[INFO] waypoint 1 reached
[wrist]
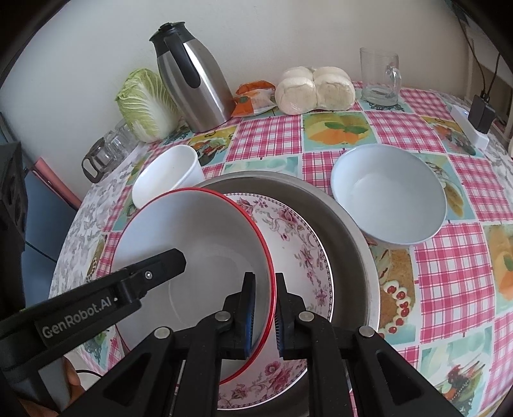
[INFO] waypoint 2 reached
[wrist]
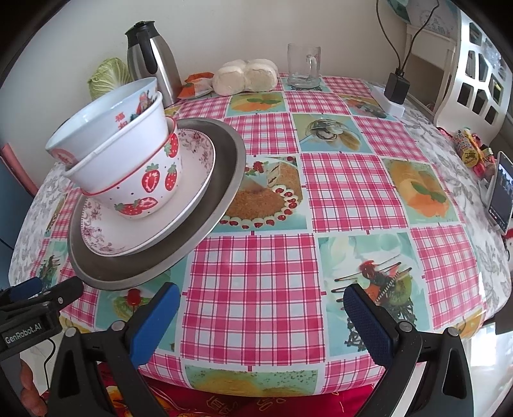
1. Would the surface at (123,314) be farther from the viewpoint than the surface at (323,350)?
yes
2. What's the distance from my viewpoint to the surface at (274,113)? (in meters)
about 0.321 m
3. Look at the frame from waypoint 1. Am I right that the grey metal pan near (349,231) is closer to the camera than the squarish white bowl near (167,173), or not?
yes
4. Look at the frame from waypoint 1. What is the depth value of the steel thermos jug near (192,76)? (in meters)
about 0.255 m
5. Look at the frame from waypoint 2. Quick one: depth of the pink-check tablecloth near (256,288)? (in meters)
about 0.170 m
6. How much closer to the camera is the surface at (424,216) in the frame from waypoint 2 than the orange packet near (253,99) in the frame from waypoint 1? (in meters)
0.146 m
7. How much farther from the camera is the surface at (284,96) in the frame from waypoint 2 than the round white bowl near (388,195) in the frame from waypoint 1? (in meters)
0.189 m
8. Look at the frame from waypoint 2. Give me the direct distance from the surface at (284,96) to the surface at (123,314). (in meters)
about 0.463 m
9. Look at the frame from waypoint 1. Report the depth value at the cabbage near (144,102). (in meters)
about 0.341 m
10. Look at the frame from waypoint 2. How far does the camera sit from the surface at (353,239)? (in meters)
about 0.187 m
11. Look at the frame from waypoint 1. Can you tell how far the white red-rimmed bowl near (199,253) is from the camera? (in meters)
about 0.148 m
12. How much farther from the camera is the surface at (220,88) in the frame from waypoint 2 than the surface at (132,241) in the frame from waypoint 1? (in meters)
0.249 m
